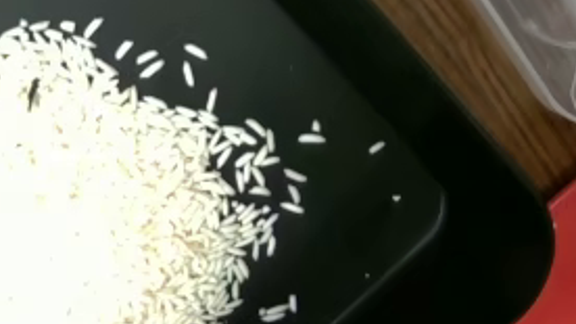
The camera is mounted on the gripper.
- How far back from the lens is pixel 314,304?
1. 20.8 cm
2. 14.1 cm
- 1. 20.8 cm
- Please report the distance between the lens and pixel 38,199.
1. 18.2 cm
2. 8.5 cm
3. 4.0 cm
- 1. 18.2 cm
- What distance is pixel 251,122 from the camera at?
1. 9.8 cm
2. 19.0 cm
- 2. 19.0 cm
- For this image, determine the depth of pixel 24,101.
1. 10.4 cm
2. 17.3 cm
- 2. 17.3 cm
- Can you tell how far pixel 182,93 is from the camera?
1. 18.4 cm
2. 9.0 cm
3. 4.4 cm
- 1. 18.4 cm
